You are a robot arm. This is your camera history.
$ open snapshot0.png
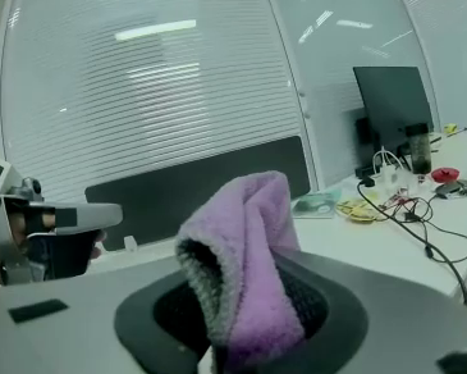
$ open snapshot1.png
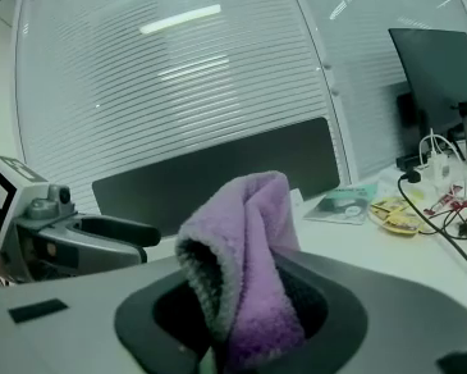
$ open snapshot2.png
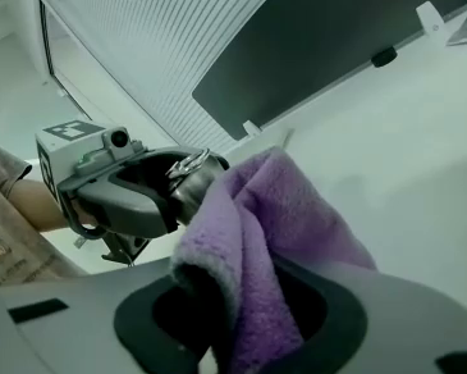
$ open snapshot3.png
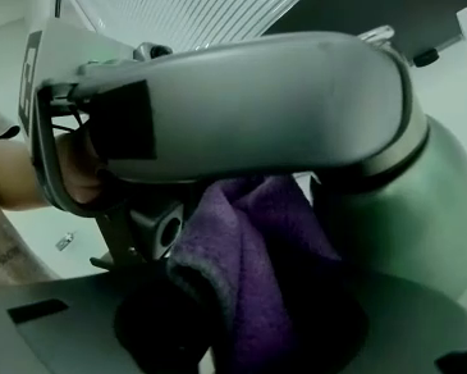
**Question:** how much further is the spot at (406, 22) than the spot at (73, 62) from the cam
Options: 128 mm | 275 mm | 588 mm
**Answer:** 128 mm

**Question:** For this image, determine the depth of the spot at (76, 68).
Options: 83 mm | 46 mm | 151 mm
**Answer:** 83 mm

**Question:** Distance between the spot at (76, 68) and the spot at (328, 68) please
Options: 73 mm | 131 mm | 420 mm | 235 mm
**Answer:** 131 mm

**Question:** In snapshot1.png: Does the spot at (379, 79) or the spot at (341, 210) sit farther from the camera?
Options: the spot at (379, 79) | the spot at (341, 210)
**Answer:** the spot at (379, 79)

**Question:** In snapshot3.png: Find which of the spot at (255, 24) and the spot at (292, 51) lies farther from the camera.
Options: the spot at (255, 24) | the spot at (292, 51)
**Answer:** the spot at (255, 24)

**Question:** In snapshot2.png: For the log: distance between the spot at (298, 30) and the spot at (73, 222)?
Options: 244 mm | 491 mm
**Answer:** 491 mm

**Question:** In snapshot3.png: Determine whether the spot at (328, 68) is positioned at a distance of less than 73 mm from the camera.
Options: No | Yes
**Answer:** Yes

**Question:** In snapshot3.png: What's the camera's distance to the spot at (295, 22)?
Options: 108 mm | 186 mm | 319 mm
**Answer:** 319 mm

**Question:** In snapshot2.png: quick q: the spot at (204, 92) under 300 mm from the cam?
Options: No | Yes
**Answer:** No

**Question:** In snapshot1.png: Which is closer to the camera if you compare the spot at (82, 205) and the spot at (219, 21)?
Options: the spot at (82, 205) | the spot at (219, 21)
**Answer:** the spot at (219, 21)

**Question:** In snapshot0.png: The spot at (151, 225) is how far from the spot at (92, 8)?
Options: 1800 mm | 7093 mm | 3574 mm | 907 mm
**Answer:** 907 mm

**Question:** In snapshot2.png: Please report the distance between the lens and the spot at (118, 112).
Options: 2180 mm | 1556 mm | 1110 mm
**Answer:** 1556 mm

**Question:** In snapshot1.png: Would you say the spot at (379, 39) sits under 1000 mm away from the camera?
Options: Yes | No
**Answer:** Yes

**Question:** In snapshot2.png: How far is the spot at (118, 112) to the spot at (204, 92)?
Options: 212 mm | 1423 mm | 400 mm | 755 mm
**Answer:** 1423 mm

